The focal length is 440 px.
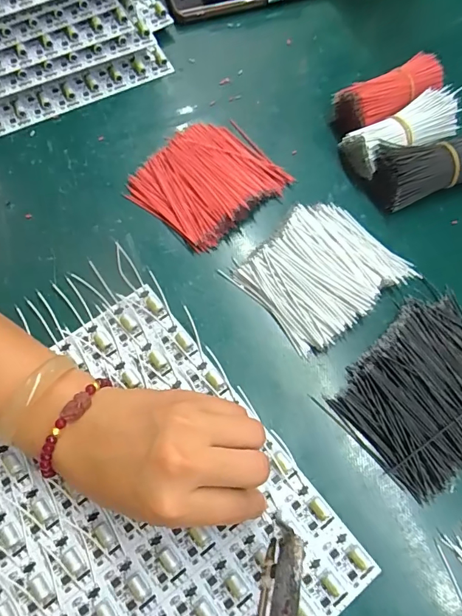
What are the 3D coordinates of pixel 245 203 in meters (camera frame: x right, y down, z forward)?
(0.011, -0.079, 0.340)

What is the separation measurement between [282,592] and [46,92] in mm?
414

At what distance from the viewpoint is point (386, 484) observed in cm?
28.1

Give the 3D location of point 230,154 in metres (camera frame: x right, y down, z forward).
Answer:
(-0.001, -0.123, 0.361)

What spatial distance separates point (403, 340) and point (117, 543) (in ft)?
0.740

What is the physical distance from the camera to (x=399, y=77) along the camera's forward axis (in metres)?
0.372

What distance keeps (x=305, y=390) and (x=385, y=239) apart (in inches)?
5.64

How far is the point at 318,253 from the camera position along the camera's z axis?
0.324 meters

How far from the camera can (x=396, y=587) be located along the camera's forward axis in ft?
0.843

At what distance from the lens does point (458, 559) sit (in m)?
0.264

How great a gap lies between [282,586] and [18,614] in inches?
6.21

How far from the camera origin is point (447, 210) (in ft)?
1.184

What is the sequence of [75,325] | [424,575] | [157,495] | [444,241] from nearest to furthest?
[157,495], [424,575], [75,325], [444,241]

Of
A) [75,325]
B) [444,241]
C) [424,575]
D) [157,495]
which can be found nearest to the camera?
[157,495]

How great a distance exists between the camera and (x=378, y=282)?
321mm

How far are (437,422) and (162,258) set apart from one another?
22.4 centimetres

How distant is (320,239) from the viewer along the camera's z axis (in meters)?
0.330

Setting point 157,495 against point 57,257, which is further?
point 57,257

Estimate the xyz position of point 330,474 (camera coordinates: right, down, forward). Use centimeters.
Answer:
(6.6, 10.9, 28.3)

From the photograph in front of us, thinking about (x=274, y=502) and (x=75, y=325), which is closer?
(x=274, y=502)

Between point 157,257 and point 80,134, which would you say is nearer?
point 157,257

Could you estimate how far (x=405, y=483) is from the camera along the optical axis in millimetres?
280

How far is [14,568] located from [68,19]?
16.47 inches
